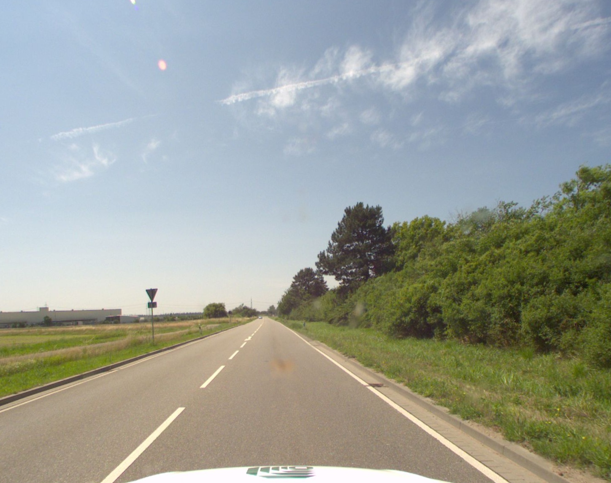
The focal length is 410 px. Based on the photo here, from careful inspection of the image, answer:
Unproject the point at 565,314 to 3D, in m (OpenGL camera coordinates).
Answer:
(6.80, -1.95, -11.18)

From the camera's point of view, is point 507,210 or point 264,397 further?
point 507,210

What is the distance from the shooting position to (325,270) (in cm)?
4286

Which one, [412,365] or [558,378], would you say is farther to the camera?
[412,365]

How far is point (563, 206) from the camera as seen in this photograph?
2074cm

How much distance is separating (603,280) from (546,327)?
197 cm

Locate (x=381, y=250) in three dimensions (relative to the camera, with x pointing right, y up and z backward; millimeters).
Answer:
(7636, -1149, -43362)

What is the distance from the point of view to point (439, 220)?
143 ft

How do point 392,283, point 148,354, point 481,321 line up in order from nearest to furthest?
point 481,321
point 148,354
point 392,283

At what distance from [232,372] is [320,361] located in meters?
3.37

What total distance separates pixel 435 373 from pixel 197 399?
17.8 feet

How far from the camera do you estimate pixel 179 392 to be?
26.1 feet

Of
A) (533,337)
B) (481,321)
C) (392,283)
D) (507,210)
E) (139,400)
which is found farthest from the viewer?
(392,283)

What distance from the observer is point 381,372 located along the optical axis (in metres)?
9.63

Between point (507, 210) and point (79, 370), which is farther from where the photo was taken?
point (507, 210)

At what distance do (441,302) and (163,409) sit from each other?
12.9 meters

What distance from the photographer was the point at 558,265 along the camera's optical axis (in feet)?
41.9

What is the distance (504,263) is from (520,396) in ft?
32.5

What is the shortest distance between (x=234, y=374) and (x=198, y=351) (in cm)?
923

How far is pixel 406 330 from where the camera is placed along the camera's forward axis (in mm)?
22769

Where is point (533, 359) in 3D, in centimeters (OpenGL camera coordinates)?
(587, -305, -1071)

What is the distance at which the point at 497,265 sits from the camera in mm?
15648

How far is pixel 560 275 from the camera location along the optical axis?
40.7ft
